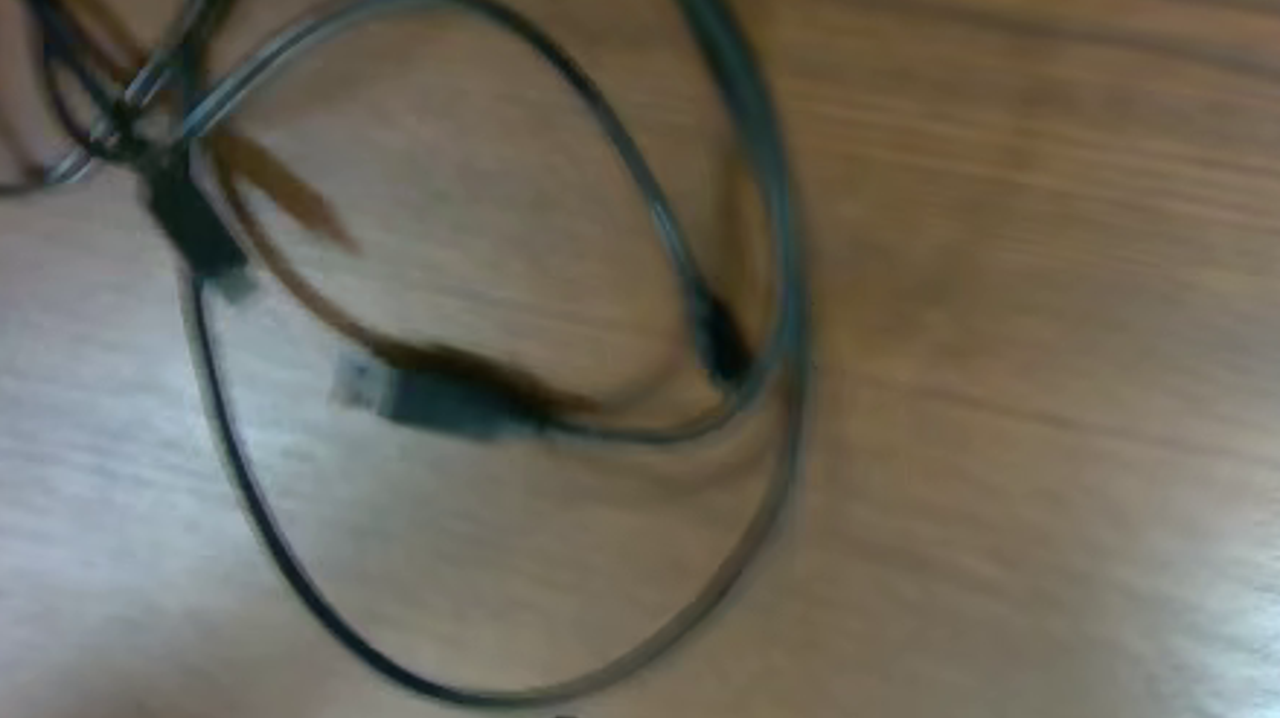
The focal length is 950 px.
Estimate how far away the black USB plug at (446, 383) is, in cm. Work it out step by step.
Real span: about 1.9 cm
Endpoints: (437, 432), (453, 352)
Apparent span = sqrt((453 - 437)^2 + (432 - 352)^2) = 82 px
Depth = focal length * real span / apparent span = 950 * 1.9 / 82 = 22.0 cm
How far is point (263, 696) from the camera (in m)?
0.271
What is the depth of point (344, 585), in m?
0.249
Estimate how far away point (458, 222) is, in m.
0.205
